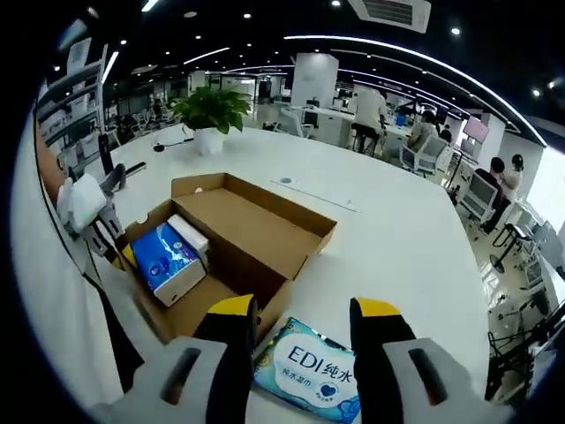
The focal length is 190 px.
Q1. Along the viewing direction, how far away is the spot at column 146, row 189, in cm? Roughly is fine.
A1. 49 cm

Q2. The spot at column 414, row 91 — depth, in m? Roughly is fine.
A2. 4.09 m

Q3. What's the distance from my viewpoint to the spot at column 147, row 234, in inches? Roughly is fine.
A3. 11 in

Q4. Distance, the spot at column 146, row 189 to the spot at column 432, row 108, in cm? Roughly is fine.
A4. 371 cm

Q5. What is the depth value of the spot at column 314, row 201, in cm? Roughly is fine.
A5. 53 cm

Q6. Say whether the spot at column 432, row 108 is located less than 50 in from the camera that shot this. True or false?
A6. false

